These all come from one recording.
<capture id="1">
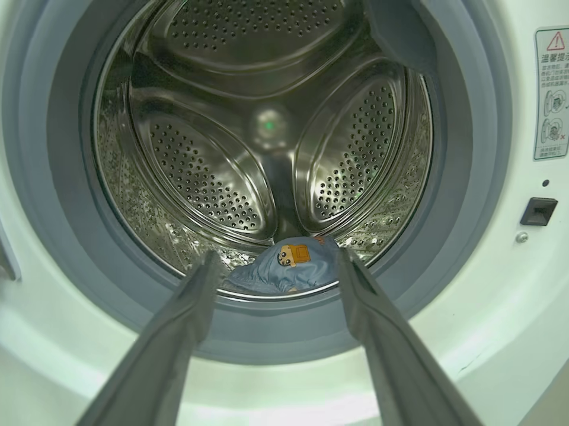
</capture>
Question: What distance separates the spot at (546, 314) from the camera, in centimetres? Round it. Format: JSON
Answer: {"estimate_cm": 23}

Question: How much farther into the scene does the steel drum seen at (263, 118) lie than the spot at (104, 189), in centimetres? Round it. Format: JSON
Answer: {"estimate_cm": 23}

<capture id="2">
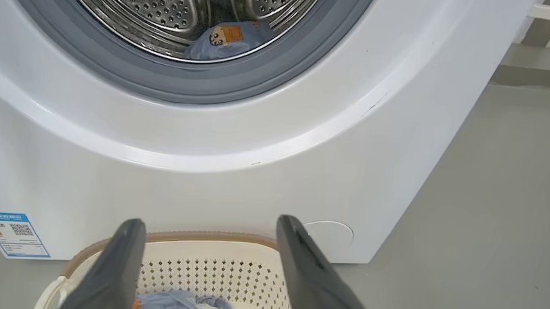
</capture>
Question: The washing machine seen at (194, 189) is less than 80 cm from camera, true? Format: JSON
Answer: {"estimate": true}

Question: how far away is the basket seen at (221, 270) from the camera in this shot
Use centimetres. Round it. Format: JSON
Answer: {"estimate_cm": 45}

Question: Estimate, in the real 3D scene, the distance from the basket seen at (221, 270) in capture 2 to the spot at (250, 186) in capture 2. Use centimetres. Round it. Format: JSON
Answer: {"estimate_cm": 13}

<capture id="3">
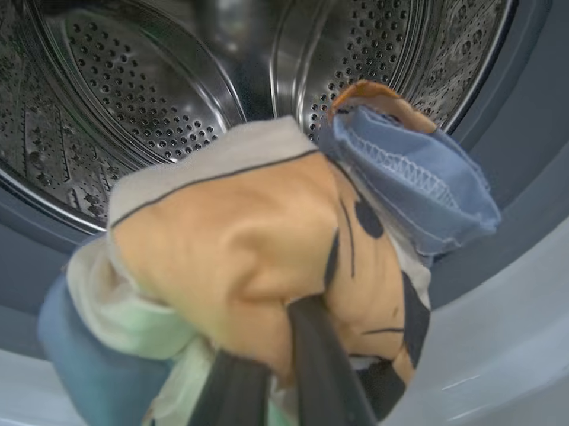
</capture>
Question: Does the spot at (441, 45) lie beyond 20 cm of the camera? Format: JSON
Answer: {"estimate": true}

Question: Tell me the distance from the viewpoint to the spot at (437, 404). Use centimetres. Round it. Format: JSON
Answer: {"estimate_cm": 15}

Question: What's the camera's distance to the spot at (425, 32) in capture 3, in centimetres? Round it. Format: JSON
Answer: {"estimate_cm": 38}

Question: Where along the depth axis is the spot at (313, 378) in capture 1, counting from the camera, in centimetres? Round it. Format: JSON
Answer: {"estimate_cm": 28}

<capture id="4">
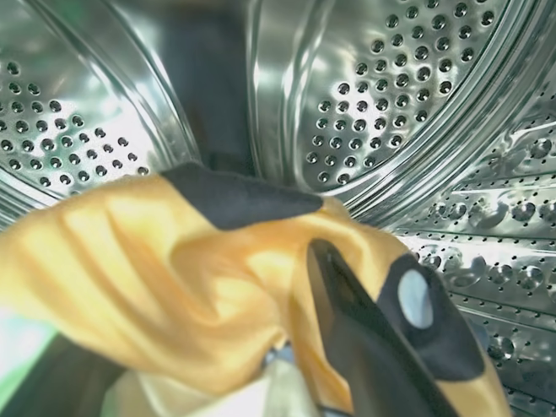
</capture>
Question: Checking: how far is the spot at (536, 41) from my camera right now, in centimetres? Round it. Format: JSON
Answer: {"estimate_cm": 29}

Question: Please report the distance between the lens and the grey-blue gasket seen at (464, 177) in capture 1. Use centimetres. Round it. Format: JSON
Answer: {"estimate_cm": 20}

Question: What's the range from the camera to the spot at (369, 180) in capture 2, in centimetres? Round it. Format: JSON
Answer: {"estimate_cm": 43}

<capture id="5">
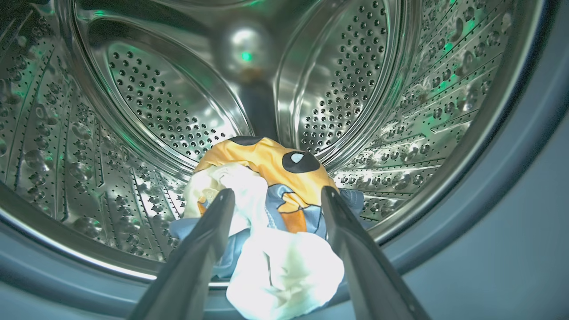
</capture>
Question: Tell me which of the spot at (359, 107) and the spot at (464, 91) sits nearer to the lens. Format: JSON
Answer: {"estimate": "spot at (464, 91)"}

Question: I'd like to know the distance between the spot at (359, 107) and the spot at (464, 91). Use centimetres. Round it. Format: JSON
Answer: {"estimate_cm": 17}

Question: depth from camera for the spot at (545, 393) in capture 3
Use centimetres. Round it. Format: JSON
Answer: {"estimate_cm": 14}

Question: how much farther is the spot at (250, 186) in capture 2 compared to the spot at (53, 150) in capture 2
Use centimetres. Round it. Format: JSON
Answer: {"estimate_cm": 8}

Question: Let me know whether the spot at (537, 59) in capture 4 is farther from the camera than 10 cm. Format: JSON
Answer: {"estimate": true}

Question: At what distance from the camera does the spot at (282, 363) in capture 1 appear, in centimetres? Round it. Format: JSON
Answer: {"estimate_cm": 27}

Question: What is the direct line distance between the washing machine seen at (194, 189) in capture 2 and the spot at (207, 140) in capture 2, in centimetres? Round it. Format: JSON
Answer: {"estimate_cm": 7}

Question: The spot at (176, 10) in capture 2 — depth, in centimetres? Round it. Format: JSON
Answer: {"estimate_cm": 56}

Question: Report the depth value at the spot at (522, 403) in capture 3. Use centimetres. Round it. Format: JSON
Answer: {"estimate_cm": 14}

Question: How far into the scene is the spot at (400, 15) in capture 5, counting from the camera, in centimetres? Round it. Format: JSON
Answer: {"estimate_cm": 32}

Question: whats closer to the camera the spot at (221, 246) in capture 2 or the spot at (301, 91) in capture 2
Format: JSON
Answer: {"estimate": "spot at (301, 91) in capture 2"}

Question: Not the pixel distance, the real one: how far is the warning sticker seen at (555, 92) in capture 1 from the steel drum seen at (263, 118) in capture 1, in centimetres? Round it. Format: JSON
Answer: {"estimate_cm": 38}

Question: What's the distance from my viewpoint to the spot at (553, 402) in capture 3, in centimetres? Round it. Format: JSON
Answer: {"estimate_cm": 14}

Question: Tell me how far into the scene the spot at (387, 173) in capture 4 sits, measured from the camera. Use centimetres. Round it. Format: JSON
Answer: {"estimate_cm": 35}

